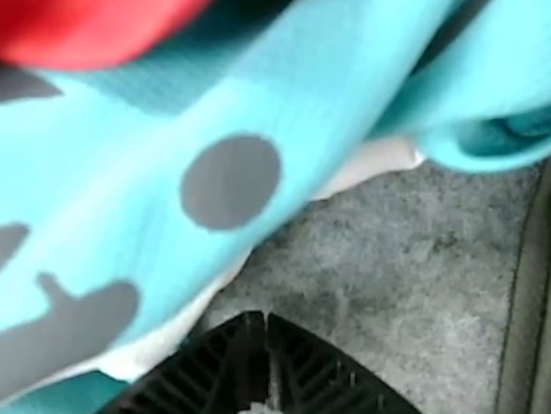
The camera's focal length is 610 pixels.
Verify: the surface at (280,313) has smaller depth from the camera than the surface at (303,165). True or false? false
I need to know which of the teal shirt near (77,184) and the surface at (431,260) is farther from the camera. The surface at (431,260) is more distant.
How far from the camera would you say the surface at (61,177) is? The camera is 6.6 cm from the surface at (61,177).
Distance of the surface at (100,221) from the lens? I'd estimate 6.3 cm.
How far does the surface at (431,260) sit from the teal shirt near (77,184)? roughly 8.4 cm
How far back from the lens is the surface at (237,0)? About 7.0 cm.
